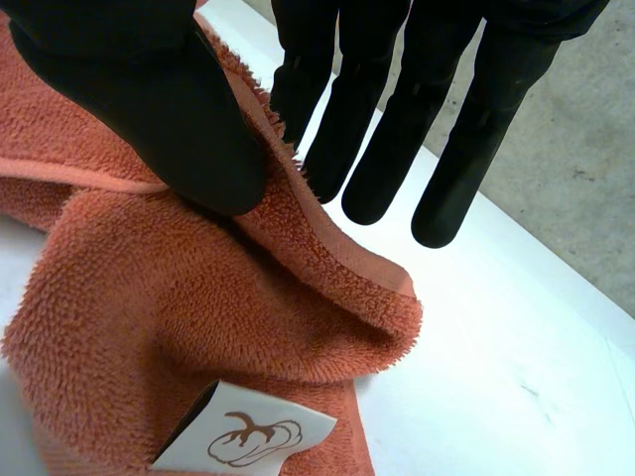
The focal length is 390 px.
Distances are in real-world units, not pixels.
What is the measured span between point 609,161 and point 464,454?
0.509 meters

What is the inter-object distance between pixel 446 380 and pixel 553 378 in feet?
0.430

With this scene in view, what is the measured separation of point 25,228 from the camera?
0.157m

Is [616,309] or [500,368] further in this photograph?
[616,309]

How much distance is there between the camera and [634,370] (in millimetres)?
419

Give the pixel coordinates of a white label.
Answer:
[247,436]

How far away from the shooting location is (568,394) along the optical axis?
30.0cm

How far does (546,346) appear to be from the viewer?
339 millimetres

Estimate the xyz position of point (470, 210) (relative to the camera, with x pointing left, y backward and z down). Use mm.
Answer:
(-204, -508, -31)

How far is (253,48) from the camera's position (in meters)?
0.497

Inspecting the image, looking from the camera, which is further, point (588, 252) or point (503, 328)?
point (588, 252)

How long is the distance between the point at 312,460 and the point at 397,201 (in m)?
0.278

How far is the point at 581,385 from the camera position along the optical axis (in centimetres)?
32.4

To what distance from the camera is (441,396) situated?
0.732 ft

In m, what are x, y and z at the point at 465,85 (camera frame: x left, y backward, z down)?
(-0.224, -0.573, -0.220)

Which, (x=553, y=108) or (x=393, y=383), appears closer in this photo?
(x=393, y=383)

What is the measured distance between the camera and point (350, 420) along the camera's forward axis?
0.561 feet

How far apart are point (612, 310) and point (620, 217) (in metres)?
0.132
